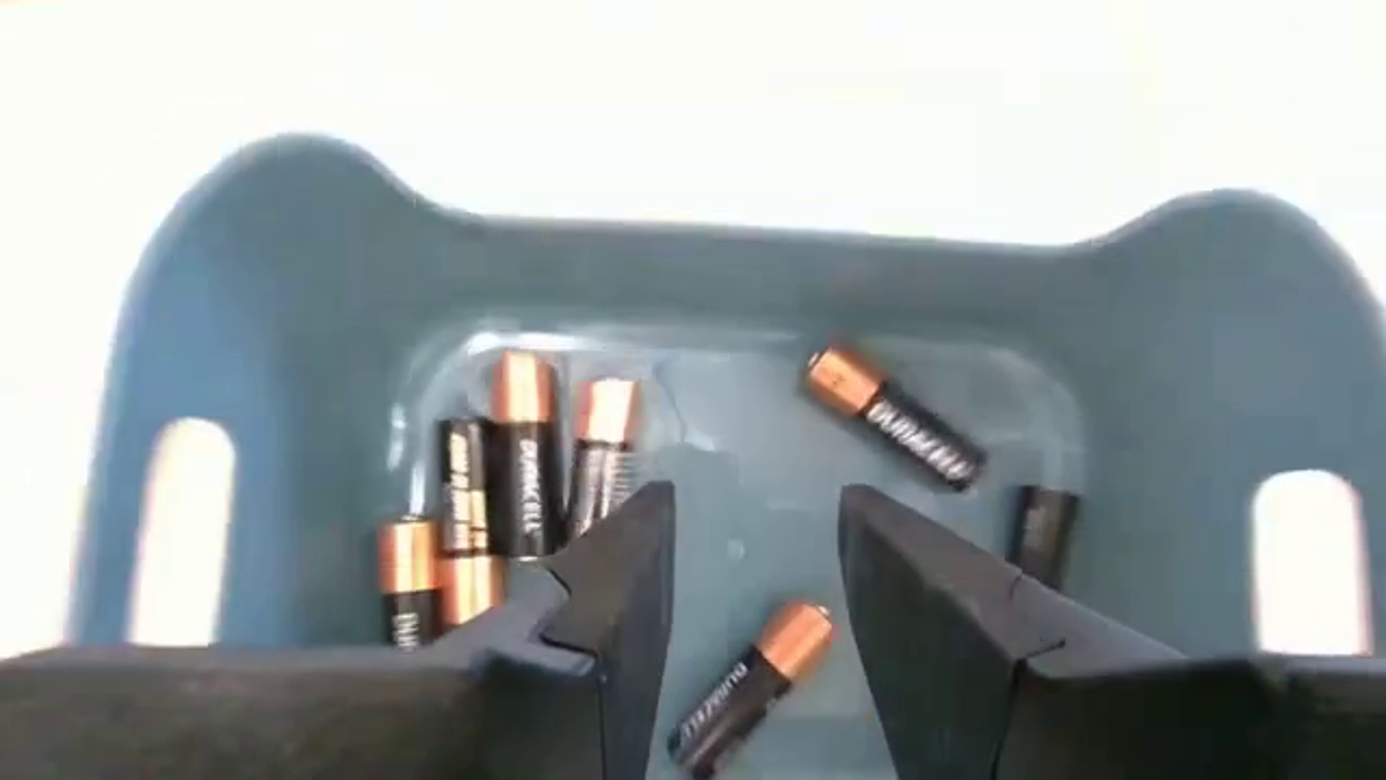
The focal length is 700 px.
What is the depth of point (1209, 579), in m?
0.145
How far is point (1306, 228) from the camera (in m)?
0.117
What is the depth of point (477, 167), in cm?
19.3
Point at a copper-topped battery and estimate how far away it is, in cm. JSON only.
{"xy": [522, 393], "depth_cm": 17.0}
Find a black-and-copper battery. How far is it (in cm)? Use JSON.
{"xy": [787, 651], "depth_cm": 16.7}
